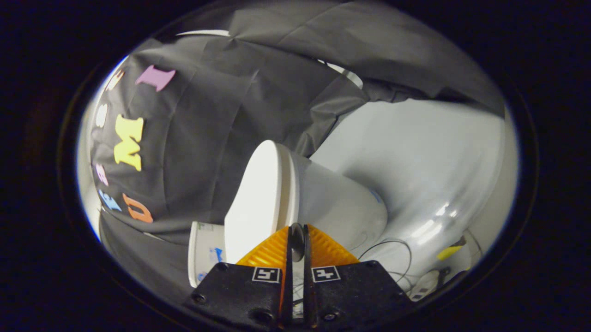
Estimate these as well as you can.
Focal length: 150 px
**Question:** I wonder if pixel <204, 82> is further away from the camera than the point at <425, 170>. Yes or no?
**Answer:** yes

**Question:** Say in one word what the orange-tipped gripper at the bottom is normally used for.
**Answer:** Grasping

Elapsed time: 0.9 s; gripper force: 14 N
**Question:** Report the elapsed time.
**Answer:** 0.9 s

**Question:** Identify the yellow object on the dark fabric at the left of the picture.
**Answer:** It is a yellow letter that looks like an M.

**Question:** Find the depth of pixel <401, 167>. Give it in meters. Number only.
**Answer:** 0.479

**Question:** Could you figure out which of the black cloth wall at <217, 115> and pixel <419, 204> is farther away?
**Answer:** black cloth wall at <217, 115>

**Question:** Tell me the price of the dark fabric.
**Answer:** The photo can't show that.

